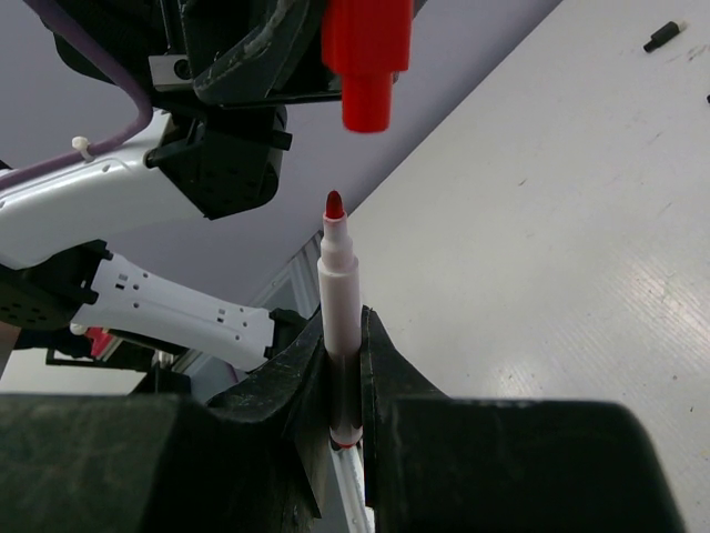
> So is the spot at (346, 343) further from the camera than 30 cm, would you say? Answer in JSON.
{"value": false}
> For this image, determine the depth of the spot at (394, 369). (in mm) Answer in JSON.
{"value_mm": 91}
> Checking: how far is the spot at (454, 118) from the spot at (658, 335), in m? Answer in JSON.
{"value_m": 0.449}
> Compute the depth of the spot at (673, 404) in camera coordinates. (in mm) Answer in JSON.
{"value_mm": 347}
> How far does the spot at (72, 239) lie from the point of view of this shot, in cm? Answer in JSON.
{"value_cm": 31.5}
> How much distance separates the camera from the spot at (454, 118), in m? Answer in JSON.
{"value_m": 0.694}
